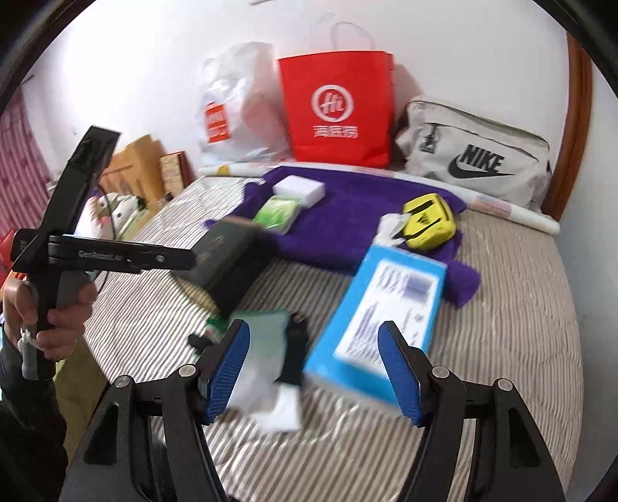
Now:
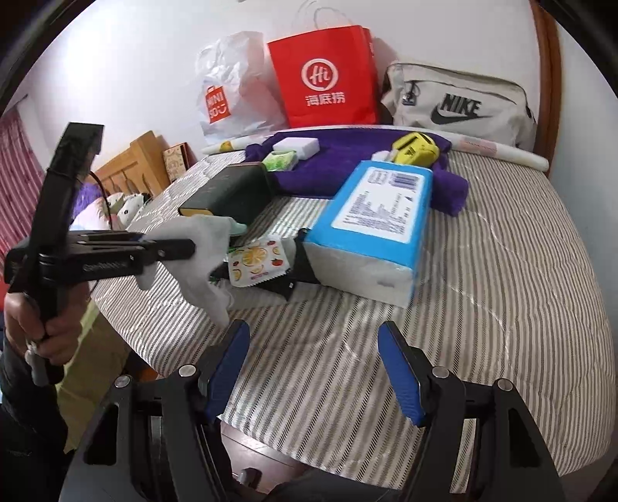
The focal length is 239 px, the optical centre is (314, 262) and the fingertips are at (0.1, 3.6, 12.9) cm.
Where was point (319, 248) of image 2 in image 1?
[319, 377]
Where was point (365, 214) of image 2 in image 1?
[371, 340]
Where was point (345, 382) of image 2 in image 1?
[333, 475]
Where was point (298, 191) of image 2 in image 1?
[298, 259]
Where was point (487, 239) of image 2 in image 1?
[486, 336]
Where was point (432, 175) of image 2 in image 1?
[446, 270]
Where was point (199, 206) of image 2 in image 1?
[193, 279]
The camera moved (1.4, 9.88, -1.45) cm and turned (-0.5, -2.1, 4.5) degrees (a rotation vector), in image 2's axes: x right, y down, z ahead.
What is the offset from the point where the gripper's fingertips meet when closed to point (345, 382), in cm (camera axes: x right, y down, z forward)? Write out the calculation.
Match in image 1: (333, 475)
Lens distortion: too large to triangulate
Depth by eye: about 16.7 cm
Right of the camera: about 2.4 cm
Down from the camera: about 9.2 cm
Offset = (right, down, depth) - fingertips = (2.4, 9.2, 16.7) - (0.1, 3.6, 12.9) = (2.3, 5.6, 3.8) cm
Would closing now pinch that exact spot? no
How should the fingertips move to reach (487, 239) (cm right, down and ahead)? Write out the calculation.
Match in image 1: (486, 336)
Lens distortion: too large to triangulate
Depth by eye: about 22.9 cm
Right of the camera: about 20.8 cm
Down from the camera: about -2.8 cm
Offset = (right, down, depth) - fingertips = (20.8, -2.8, 22.9) - (0.1, 3.6, 12.9) = (20.7, -6.4, 10.0) cm
Would closing now pinch that exact spot? no
